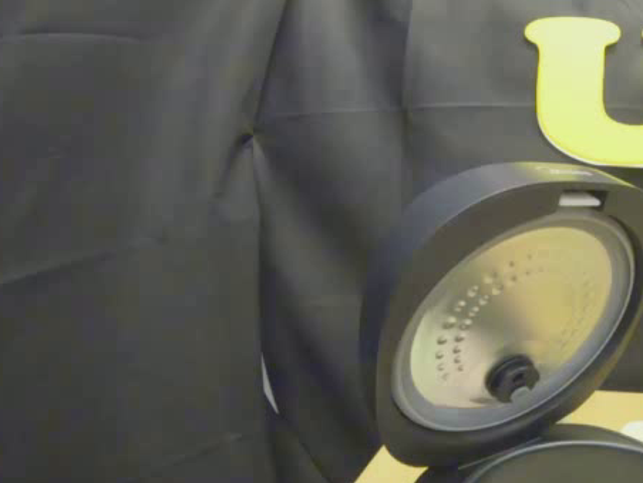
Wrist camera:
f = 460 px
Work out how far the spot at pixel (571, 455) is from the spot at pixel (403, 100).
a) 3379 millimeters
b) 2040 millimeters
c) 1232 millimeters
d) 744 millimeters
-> d) 744 millimeters
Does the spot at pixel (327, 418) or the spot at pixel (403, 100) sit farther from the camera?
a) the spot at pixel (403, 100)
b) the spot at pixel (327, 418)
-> b) the spot at pixel (327, 418)
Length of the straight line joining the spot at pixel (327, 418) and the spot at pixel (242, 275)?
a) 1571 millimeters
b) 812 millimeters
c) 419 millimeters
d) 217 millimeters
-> c) 419 millimeters
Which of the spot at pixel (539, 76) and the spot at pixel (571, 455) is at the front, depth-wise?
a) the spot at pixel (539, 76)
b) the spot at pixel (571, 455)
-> b) the spot at pixel (571, 455)
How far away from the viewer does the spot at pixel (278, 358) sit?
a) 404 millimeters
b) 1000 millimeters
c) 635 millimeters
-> b) 1000 millimeters
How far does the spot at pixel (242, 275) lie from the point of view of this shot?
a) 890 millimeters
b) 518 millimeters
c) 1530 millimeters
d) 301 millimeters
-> a) 890 millimeters
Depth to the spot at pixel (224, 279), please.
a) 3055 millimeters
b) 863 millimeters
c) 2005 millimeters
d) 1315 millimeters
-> b) 863 millimeters
